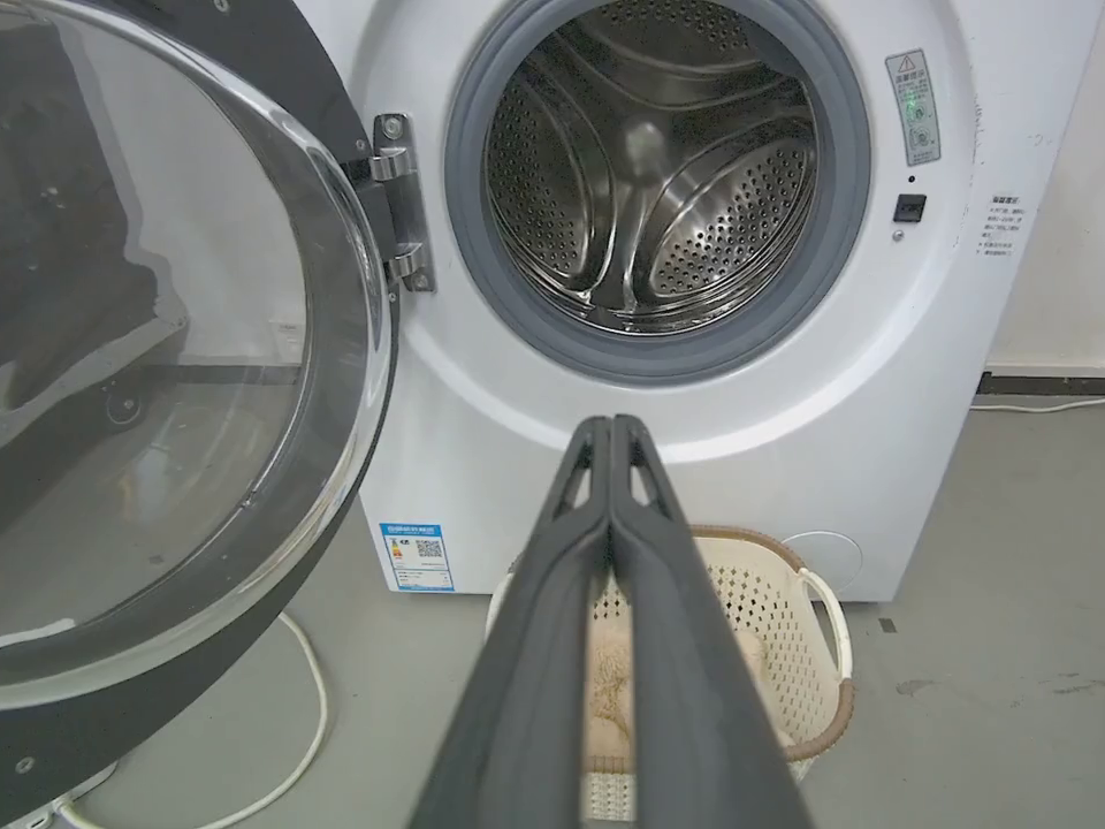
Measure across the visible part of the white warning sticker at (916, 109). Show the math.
True size ≈ 8.0 cm
Opposite edges: (904, 53), (928, 161)
Size in the image = √((928 − 904)² + (161 − 53)²) = 111 px
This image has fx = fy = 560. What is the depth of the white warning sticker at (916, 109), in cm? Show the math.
Depth = focal length × true size ÷ size in the image = 560 × 8.0 ÷ 111 = 40.4 cm
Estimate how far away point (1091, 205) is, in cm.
93.6
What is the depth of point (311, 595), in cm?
70.8
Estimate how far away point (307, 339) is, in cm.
36.6
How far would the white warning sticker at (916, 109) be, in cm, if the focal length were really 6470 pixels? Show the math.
Depth = focal length × true size ÷ size in the image = 6470 × 8.0 ÷ 111 = 466.3 cm
